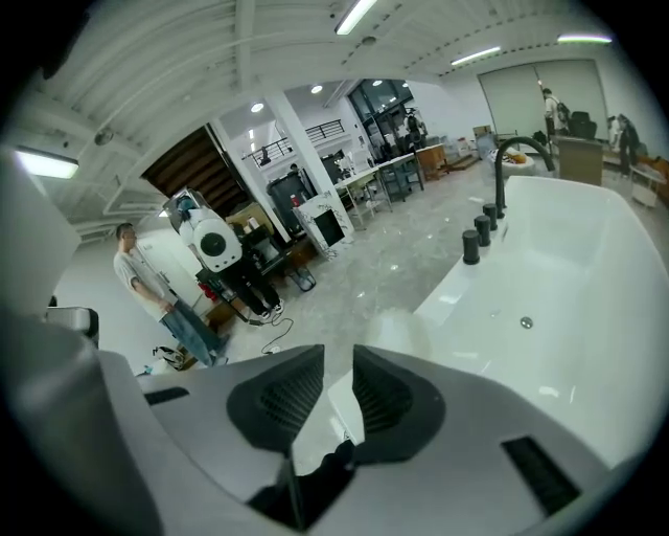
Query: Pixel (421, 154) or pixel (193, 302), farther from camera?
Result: pixel (193, 302)
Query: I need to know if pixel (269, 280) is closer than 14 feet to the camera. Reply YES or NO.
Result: YES
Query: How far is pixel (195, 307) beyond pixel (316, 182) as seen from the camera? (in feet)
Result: 3.3
